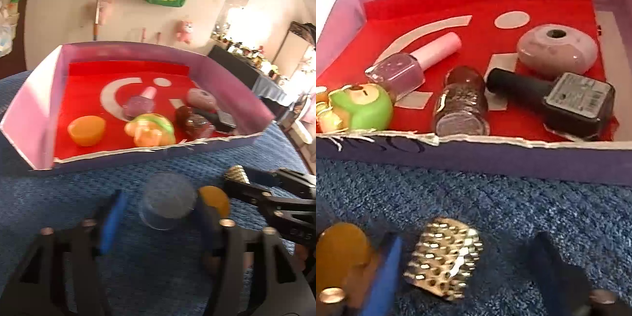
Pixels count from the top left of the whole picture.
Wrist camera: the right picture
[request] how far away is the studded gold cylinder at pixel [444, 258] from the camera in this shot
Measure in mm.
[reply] roughly 106 millimeters
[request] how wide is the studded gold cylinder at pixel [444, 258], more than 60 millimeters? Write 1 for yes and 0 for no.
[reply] 0
